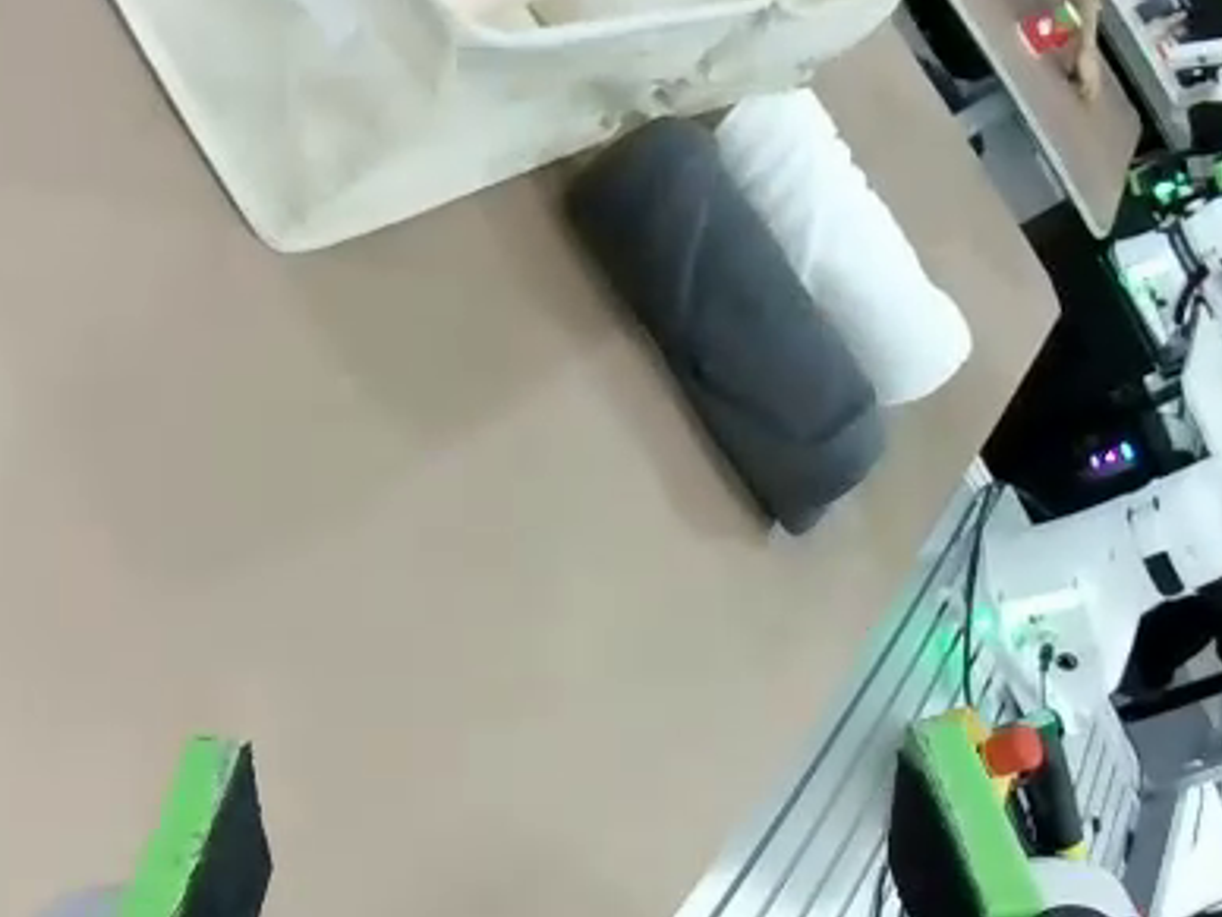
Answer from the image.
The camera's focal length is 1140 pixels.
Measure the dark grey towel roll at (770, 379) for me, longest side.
The actual length of the dark grey towel roll at (770, 379) is close to 20.5 centimetres.
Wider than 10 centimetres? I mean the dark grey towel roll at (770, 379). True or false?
false
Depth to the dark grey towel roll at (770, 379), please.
The distance between the lens and the dark grey towel roll at (770, 379) is 55.6 centimetres.
